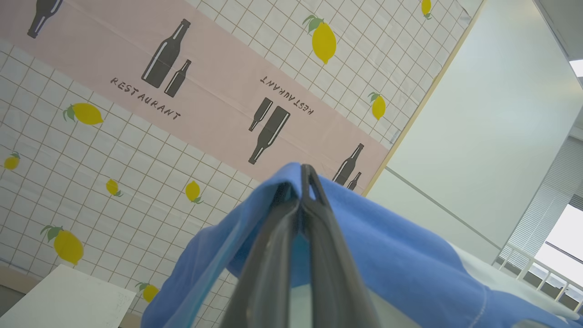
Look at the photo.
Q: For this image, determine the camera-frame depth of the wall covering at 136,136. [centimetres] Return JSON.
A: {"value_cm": 56.3}
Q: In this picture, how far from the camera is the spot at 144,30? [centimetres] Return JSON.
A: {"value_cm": 50.6}
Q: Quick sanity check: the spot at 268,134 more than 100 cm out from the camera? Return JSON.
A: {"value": false}
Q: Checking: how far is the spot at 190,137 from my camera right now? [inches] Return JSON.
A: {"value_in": 23.2}
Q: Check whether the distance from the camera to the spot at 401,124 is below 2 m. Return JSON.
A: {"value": true}
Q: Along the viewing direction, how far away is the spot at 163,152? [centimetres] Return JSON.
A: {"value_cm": 58.4}
